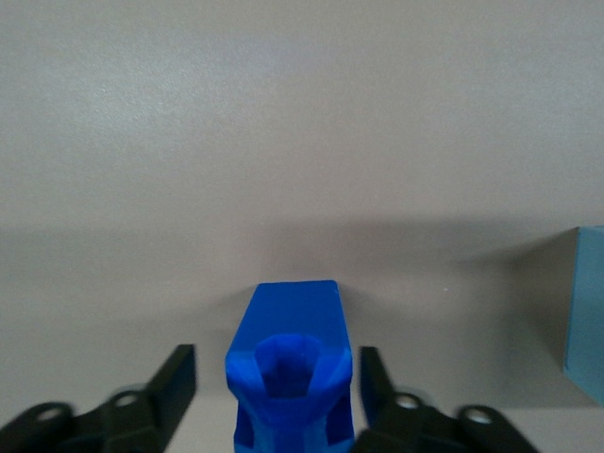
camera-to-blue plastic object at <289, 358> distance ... 138 millimeters
